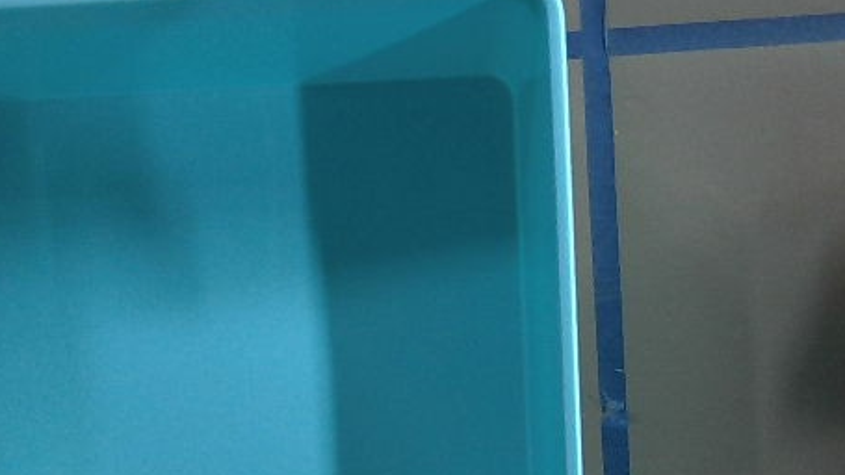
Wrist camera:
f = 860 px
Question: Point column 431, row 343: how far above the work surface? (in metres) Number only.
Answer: 0.000

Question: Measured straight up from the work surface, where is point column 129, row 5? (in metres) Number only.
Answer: 0.101

